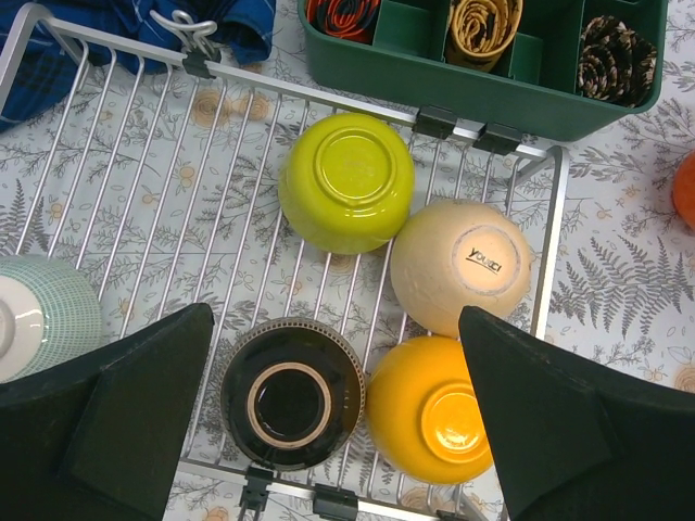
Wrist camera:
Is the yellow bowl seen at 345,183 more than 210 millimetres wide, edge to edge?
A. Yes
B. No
B. No
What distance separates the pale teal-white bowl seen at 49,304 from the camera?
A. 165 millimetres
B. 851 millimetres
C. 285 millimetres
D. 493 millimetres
C. 285 millimetres
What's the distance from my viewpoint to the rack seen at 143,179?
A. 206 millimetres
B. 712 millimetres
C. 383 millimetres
C. 383 millimetres
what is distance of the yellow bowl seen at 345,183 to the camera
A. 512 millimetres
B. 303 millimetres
B. 303 millimetres
